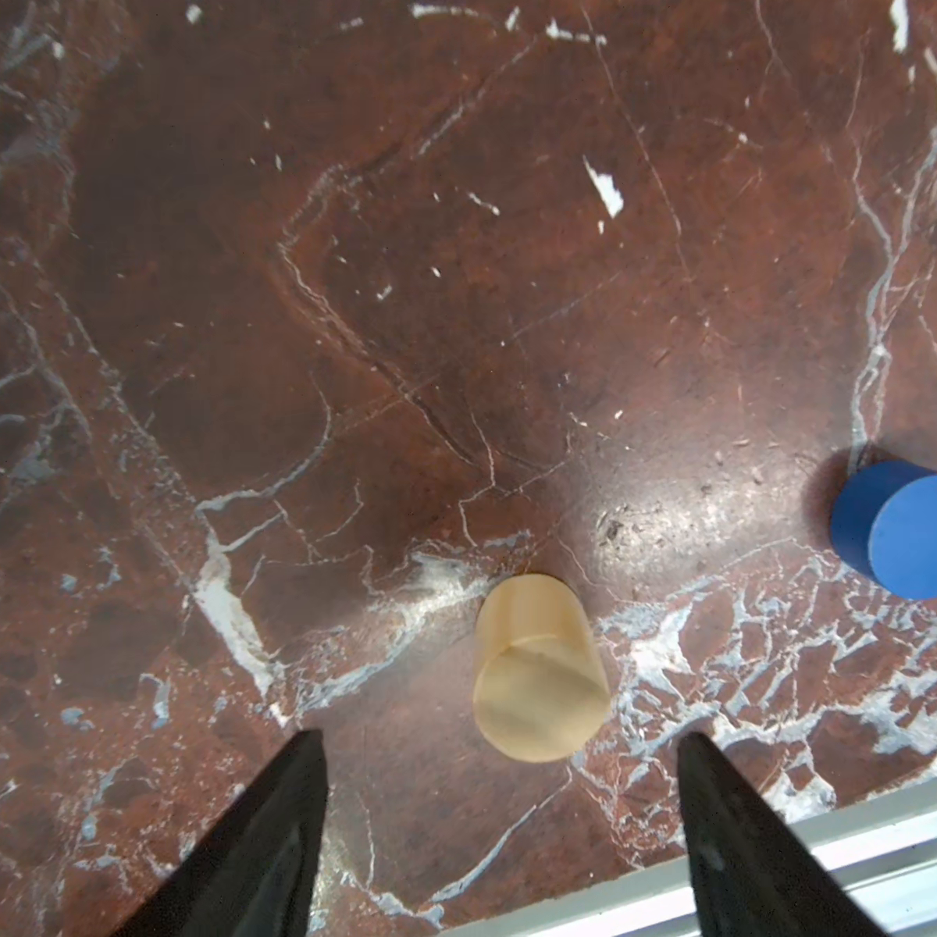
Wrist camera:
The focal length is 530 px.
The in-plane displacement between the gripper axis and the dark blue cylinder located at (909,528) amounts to 3.9 inches right and 0.7 inches up.
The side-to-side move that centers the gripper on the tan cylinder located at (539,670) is 0.3 inches right.
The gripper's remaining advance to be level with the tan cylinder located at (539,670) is 0.9 inches.
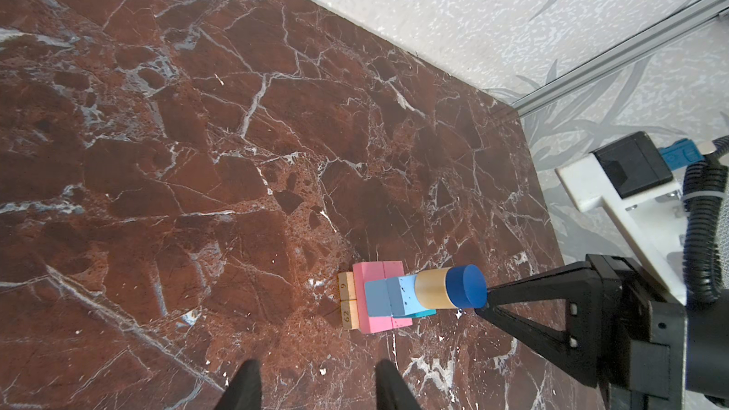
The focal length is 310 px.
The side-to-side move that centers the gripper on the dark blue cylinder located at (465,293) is 4.2 inches right.
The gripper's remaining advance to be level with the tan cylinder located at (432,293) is 5.0 inches.
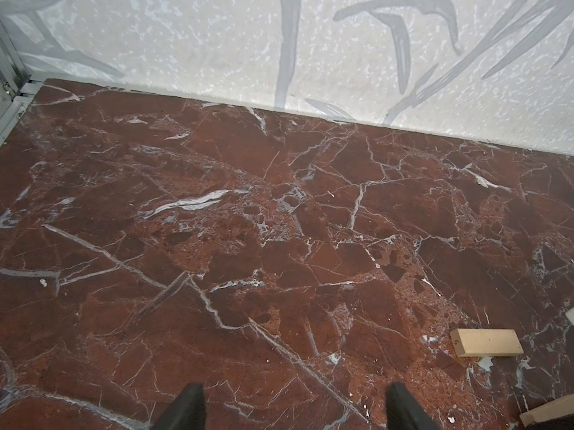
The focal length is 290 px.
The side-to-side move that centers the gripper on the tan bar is 8.1 inches right.
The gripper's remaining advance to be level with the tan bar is 6.6 inches.
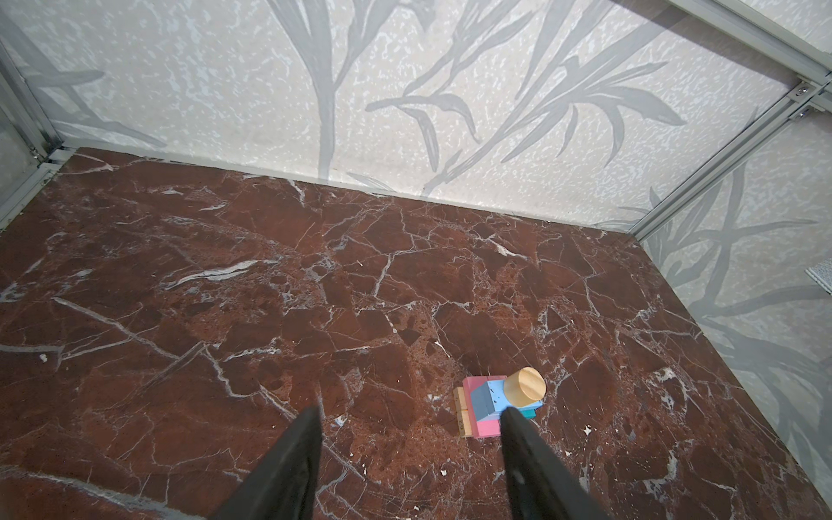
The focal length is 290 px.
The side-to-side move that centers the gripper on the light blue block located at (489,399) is 3.2 inches right.
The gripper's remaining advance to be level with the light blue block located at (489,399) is 5.9 inches.
